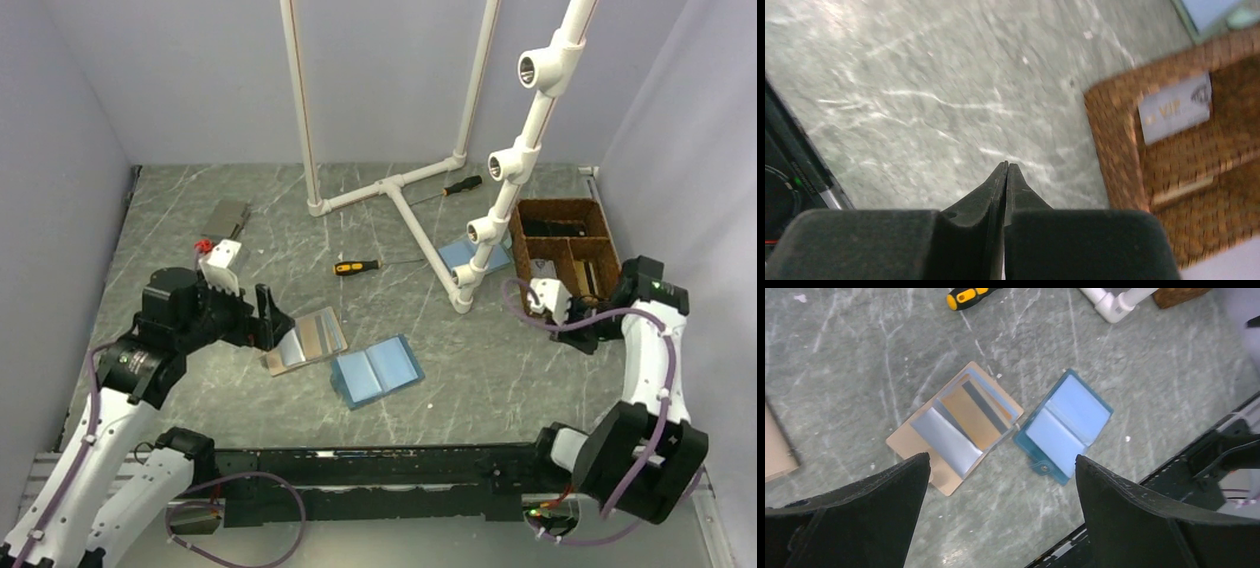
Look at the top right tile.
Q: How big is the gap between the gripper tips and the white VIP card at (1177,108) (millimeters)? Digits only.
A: 235
